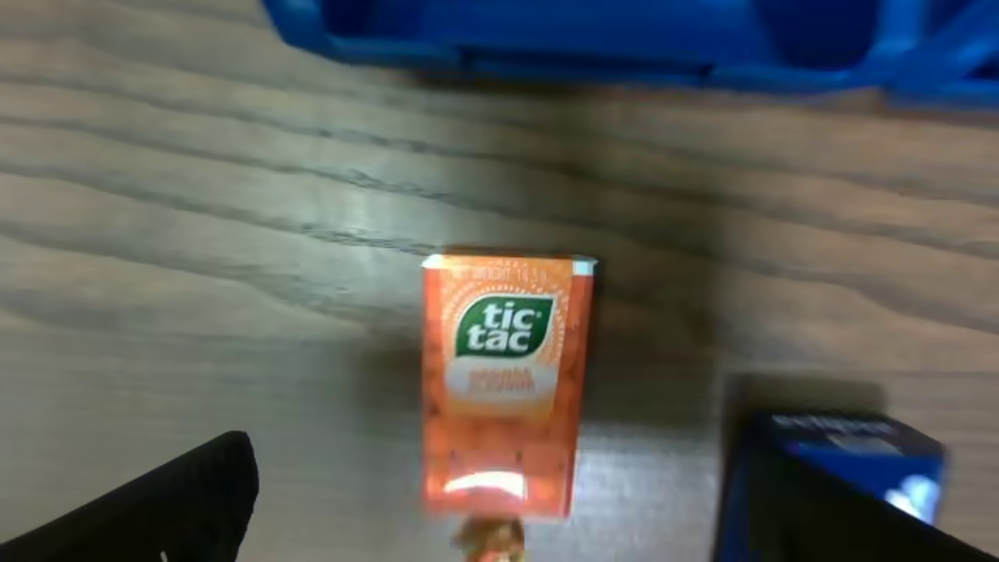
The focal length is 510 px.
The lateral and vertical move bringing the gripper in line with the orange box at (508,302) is 0.2 cm to the right and 2.1 cm up.
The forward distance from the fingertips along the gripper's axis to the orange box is 2.9 cm.
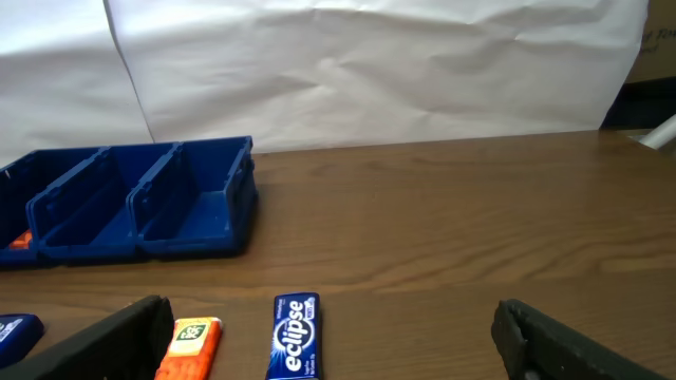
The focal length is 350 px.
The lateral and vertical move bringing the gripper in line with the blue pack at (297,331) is 3.2 cm to the left and 14.5 cm down.
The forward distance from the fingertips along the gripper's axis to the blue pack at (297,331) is 10.8 cm.
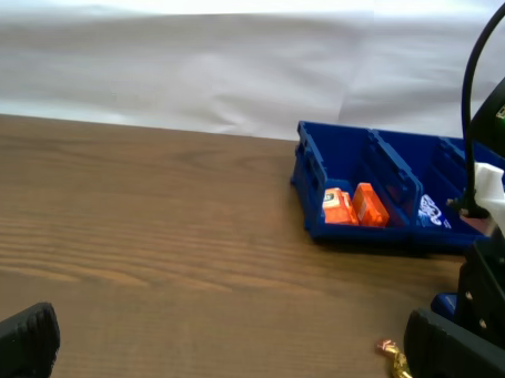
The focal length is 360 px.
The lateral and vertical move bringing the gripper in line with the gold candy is 12.2 cm to the right and 15.9 cm down.
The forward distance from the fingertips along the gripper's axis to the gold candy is 13.8 cm.
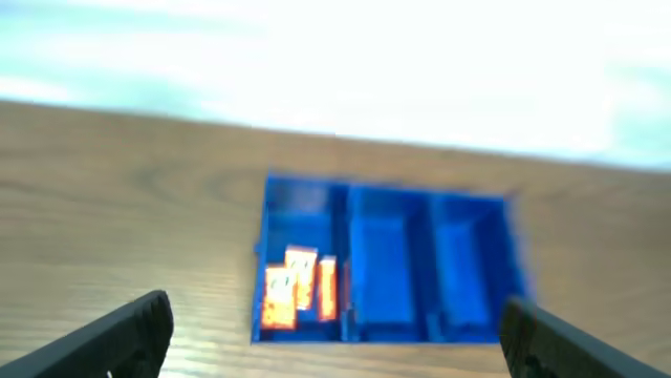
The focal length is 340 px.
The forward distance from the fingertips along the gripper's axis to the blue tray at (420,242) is 28.6 cm.
